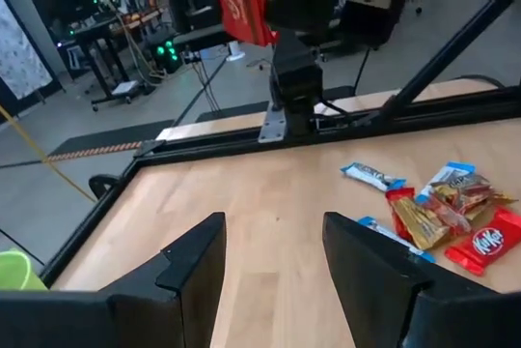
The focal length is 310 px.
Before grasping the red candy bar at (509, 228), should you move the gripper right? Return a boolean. True
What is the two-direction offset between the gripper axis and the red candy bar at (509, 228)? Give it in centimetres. Right by 26.9 cm, down by 10.9 cm
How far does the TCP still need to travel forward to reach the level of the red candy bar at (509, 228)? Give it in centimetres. 19.5 cm
